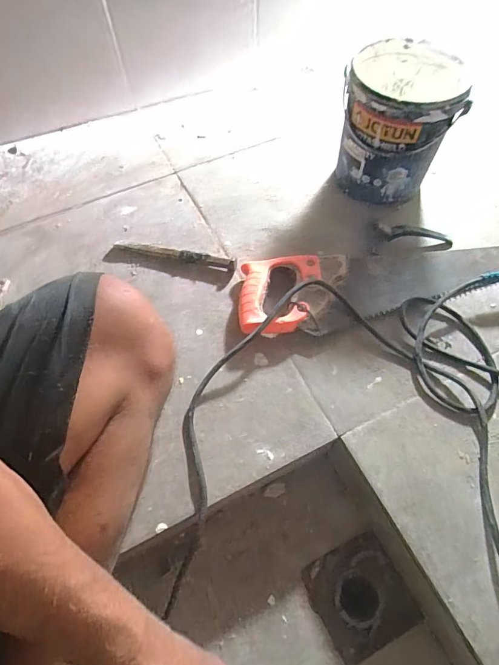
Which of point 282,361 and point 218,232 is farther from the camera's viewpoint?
point 218,232

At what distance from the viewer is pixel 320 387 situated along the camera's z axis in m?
0.50

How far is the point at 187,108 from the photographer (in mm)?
760

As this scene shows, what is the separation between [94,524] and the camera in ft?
1.08

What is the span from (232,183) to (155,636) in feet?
2.02

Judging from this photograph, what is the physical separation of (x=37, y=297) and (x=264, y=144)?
536mm

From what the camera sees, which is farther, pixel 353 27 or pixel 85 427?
pixel 353 27

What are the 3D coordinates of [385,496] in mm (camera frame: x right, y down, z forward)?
(147, 178, 446)

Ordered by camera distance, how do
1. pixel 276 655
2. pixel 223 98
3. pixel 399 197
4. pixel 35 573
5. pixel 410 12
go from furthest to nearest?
pixel 410 12 > pixel 223 98 > pixel 399 197 > pixel 276 655 > pixel 35 573

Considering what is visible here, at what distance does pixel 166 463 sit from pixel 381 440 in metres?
0.25

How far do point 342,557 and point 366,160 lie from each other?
21.19 inches

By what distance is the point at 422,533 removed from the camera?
427 millimetres

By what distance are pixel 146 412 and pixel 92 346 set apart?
0.08m

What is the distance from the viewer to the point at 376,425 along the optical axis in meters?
0.48

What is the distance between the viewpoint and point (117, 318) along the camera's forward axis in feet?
1.16

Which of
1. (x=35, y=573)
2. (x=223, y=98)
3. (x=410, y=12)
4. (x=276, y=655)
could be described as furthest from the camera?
(x=410, y=12)

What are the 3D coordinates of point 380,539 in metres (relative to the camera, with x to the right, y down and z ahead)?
(0.161, 0.255, 0.510)

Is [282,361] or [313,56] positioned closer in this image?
[282,361]

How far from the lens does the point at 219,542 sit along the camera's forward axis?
504mm

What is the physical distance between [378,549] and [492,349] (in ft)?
0.96

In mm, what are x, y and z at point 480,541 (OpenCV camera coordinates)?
(235, 213, 420)

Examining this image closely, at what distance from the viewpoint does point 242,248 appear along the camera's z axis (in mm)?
617

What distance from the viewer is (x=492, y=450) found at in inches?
18.31
